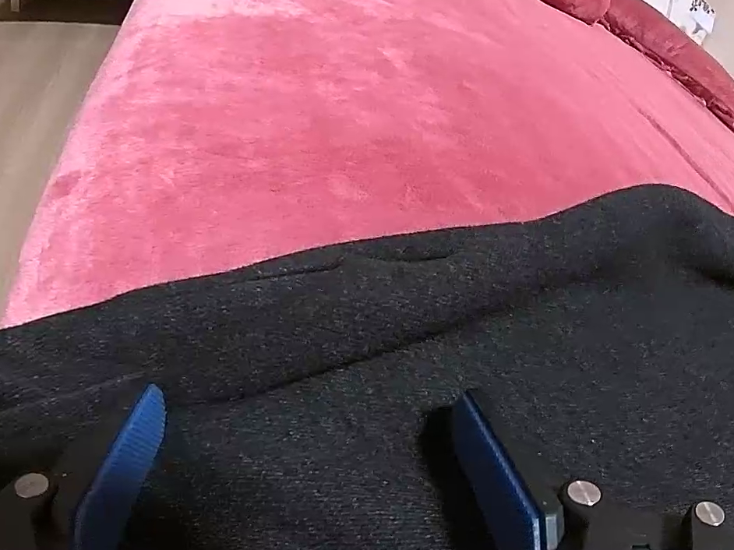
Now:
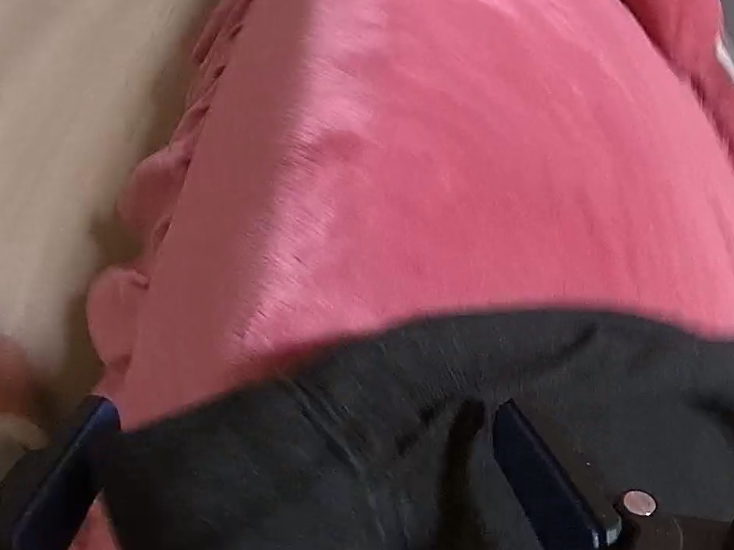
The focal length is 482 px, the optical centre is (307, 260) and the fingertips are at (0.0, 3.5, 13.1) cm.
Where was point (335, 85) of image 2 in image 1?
[77, 139]
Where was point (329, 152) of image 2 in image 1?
[55, 194]
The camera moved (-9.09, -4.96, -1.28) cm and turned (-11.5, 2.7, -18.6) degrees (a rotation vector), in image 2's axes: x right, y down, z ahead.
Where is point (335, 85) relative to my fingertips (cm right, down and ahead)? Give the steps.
Same point in image 1: (77, 139)
Lens distortion: too large to triangulate
Estimated depth ≈ 17.6 cm
Right of the camera ≈ 1.1 cm
Down from the camera ≈ -6.7 cm
From the fingertips = (right, down, depth) − fingertips = (1.1, -6.7, 17.6) − (0.0, 3.5, 13.1) = (1.1, -10.2, 4.5) cm
Between the fingers? no
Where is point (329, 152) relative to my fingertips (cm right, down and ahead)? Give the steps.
Same point in image 1: (55, 194)
Lens distortion: too large to triangulate
Estimated depth ≈ 16.0 cm
Right of the camera = (x − centre x) × depth / focal length = (329 − 307) × 16.0 / 482 = 0.7 cm
Down from the camera = (y − centre y) × depth / focal length = (152 − 260) × 16.0 / 482 = -3.6 cm
From the fingertips = (right, down, depth) − fingertips = (0.7, -3.6, 16.0) − (0.0, 3.5, 13.1) = (0.7, -7.1, 2.9) cm
Between the fingers? no
